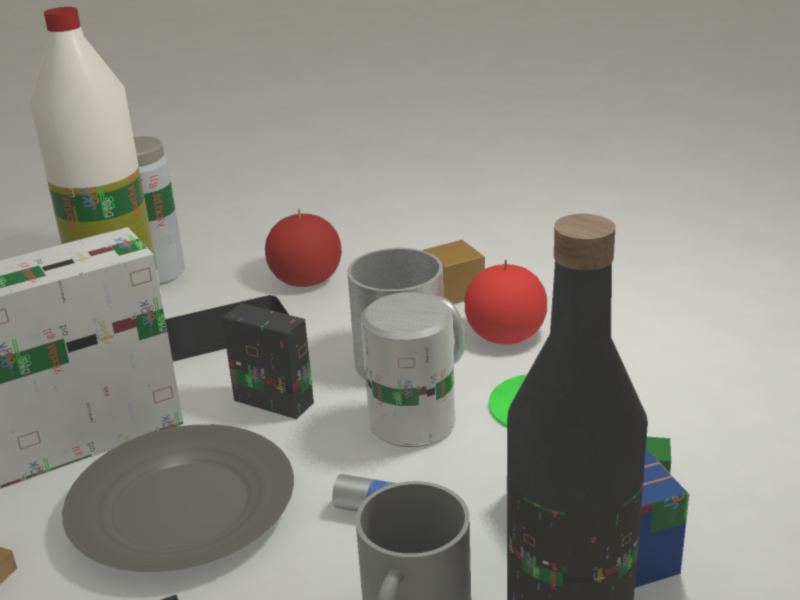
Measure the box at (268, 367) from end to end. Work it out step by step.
Real size ≈ 9.3 cm
Edges: (262, 308), (273, 412)
Size in the image = √((273 − 262)² + (412 − 308)²) = 105 px
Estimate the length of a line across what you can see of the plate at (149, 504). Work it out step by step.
Real size ≈ 17.4 cm
Edges: (63, 525), (292, 471)
Size in the image = √((292 − 63)² + (525 − 471)²) = 235 px
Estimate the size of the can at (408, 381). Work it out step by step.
Real size ≈ 12.6 cm
Edges: (406, 292), (411, 446)
Size in the image = √((411 − 406)² + (446 − 292)²) = 154 px
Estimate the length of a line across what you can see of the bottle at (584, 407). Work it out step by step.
Real size ≈ 7.0 cm
Edges: (510, 407), (642, 407)
Size in the image = 642 − 510 = 132 px
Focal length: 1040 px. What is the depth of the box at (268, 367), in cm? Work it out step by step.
Depth = focal length × real size ÷ size in the image = 1040 × 9.3 ÷ 105 = 92.1 cm
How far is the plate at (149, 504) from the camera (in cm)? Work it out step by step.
Depth = focal length × real size ÷ size in the image = 1040 × 17.4 ÷ 235 = 77.0 cm
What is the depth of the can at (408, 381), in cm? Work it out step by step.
Depth = focal length × real size ÷ size in the image = 1040 × 12.6 ÷ 154 = 85.1 cm
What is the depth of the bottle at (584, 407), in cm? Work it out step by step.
Depth = focal length × real size ÷ size in the image = 1040 × 7.0 ÷ 132 = 55.2 cm
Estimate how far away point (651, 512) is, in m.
0.68
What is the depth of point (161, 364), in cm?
87.2
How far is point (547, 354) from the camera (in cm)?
54.6
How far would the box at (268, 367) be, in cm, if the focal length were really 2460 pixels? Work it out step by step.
Depth = focal length × real size ÷ size in the image = 2460 × 9.3 ÷ 105 = 217.9 cm
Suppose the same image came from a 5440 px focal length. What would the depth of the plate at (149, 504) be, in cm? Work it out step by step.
Depth = focal length × real size ÷ size in the image = 5440 × 17.4 ÷ 235 = 402.8 cm
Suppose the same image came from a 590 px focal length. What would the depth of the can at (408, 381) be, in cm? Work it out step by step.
Depth = focal length × real size ÷ size in the image = 590 × 12.6 ÷ 154 = 48.3 cm
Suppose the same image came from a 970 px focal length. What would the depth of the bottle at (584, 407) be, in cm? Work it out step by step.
Depth = focal length × real size ÷ size in the image = 970 × 7.0 ÷ 132 = 51.4 cm
